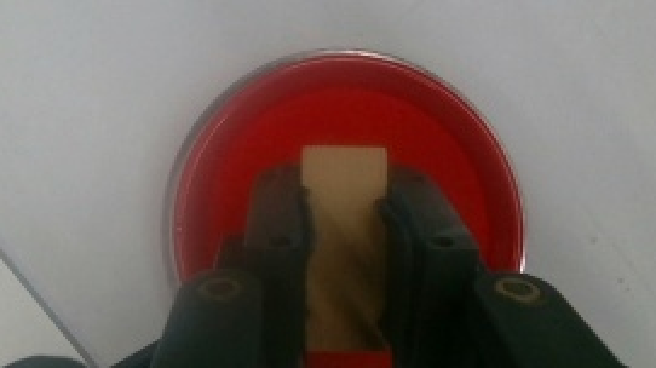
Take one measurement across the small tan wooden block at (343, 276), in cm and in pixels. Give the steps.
Physical size ≈ 3.5 cm
Opposite edges: (343, 148), (343, 349)
Apparent size = 349 - 148 = 201 px
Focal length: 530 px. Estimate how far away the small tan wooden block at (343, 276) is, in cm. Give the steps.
Distance = focal length · physical size / apparent size = 530 · 3.5 / 201 = 9.2 cm
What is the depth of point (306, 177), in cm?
9.2
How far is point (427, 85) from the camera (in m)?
0.12
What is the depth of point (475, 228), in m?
0.12
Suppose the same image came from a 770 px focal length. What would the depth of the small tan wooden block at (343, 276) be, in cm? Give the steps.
Distance = focal length · physical size / apparent size = 770 · 3.5 / 201 = 13.4 cm
